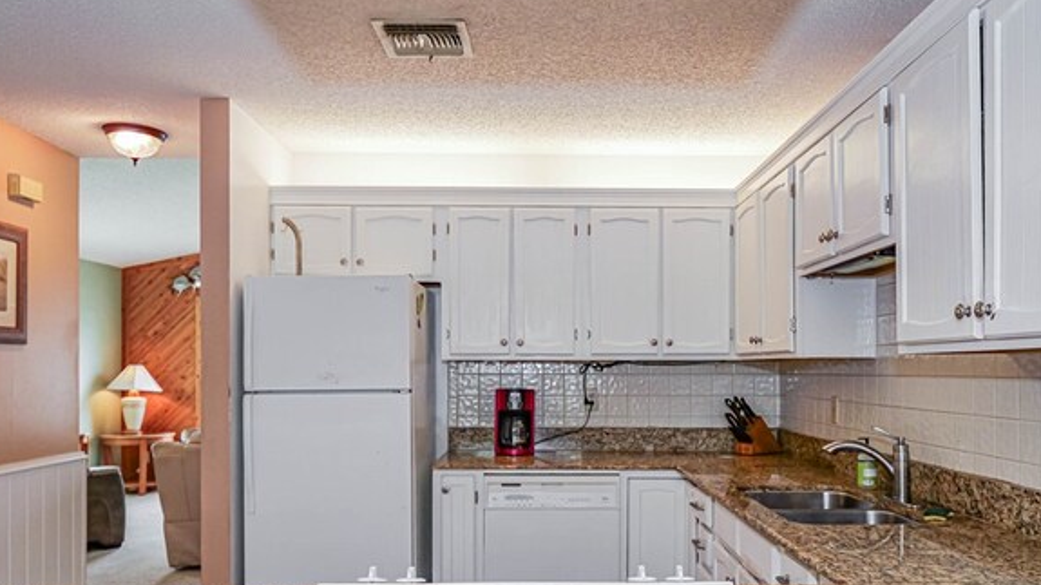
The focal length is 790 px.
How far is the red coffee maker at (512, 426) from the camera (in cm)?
392.4
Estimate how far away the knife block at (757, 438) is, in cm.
398.2
